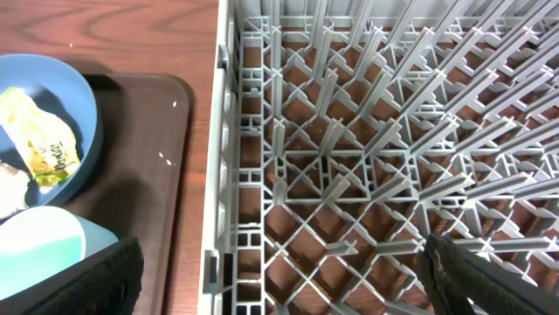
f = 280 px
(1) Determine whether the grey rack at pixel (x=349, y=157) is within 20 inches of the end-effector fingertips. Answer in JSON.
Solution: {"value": true}
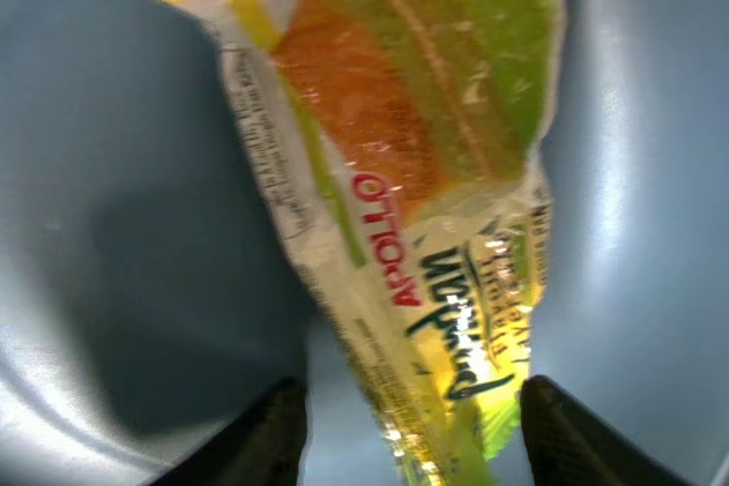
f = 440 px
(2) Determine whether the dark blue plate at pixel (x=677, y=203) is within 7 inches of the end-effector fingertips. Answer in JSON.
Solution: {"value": true}
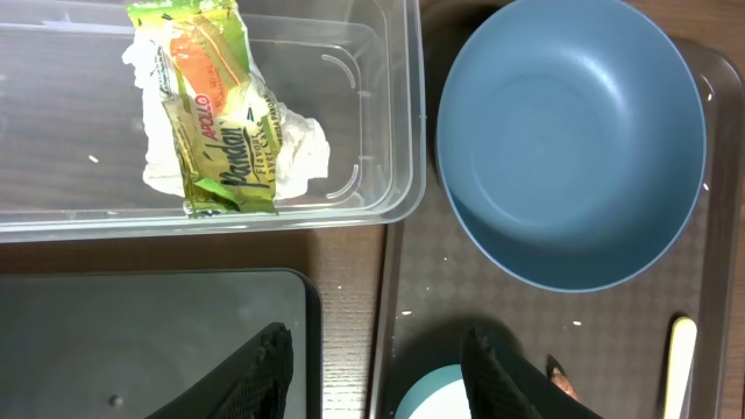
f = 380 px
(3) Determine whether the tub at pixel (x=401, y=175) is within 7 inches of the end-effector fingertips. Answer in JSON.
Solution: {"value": true}
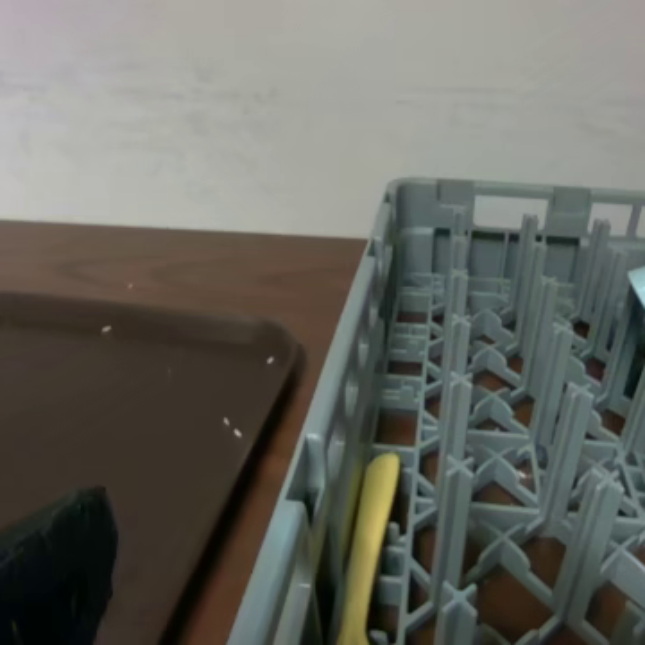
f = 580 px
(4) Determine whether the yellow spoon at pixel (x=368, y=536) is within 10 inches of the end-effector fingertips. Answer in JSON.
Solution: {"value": true}
